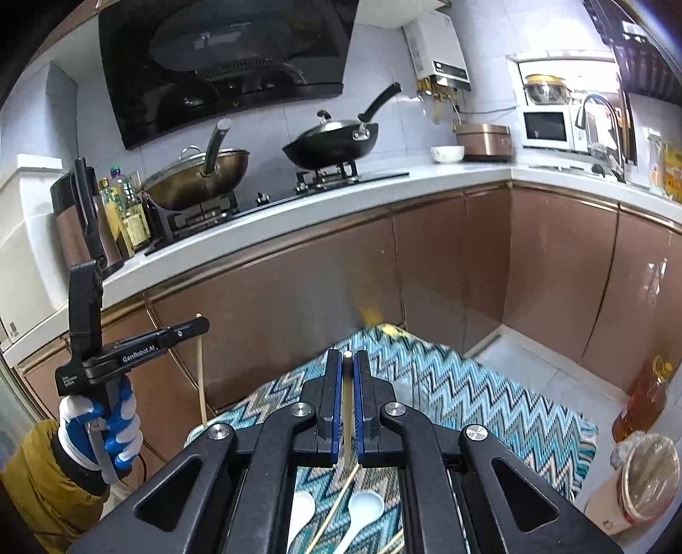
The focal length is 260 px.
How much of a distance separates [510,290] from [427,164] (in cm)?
78.4

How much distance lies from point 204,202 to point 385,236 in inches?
20.65

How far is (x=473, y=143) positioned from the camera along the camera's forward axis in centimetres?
108.4

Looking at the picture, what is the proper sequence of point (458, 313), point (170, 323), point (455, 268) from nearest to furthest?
1. point (170, 323)
2. point (455, 268)
3. point (458, 313)

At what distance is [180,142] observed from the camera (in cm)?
72.2

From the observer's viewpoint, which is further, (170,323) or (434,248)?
(434,248)

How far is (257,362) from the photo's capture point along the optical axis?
551mm

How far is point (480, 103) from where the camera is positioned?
1.125 meters

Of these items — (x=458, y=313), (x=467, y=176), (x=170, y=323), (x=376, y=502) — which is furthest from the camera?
(x=458, y=313)

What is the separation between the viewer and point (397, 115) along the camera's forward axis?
1.093 metres

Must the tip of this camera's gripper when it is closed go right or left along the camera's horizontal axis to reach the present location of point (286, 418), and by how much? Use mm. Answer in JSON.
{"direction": "left", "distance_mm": 19}

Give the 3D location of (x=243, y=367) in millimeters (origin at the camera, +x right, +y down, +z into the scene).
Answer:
(-232, 172, 538)

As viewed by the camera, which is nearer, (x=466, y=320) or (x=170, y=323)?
(x=170, y=323)

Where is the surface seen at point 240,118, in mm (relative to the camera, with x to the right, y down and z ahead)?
(-411, -664, 796)

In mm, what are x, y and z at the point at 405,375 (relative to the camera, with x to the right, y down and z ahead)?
(119, 172, 507)

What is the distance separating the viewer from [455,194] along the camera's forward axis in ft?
2.221

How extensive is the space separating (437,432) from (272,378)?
0.582 metres

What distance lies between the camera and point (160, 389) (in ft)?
1.476

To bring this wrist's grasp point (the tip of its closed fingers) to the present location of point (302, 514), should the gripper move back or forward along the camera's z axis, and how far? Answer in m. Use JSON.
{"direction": "forward", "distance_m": 0.141}

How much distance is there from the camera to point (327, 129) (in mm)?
624

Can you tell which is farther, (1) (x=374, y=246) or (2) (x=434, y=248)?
(2) (x=434, y=248)

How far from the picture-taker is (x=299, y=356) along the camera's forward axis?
0.602m

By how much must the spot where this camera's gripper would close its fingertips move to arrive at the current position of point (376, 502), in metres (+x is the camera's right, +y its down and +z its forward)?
(0.039, 0.251, 0.140)

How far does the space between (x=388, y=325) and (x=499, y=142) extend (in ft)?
3.680

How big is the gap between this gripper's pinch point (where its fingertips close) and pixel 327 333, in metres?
0.496

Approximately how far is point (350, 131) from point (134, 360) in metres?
0.704

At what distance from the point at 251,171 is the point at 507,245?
41.48 inches
